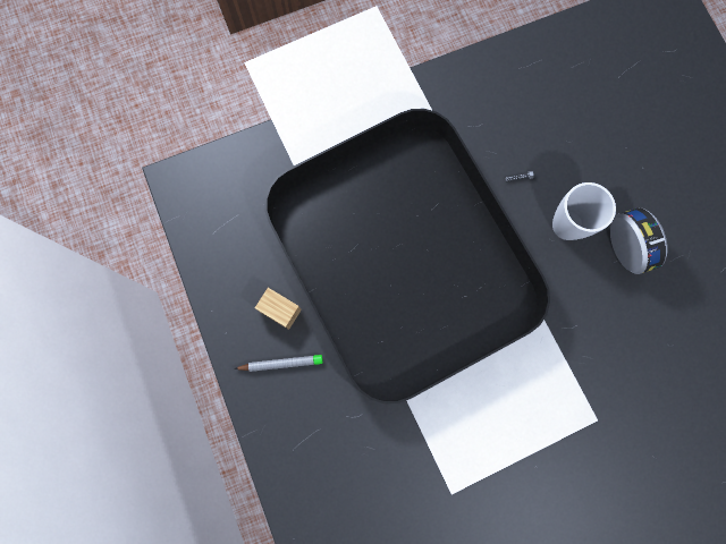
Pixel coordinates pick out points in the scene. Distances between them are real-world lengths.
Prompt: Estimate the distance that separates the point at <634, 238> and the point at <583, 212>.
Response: around 86 mm

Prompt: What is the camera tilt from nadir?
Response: around 11°

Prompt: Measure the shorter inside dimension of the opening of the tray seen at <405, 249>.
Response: around 279 mm

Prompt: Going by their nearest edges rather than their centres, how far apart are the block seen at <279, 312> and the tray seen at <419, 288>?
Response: around 16 mm

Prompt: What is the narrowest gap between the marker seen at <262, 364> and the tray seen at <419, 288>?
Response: around 20 mm

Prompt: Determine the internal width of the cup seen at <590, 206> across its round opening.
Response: around 59 mm

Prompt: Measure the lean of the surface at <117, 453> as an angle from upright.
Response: around 0°

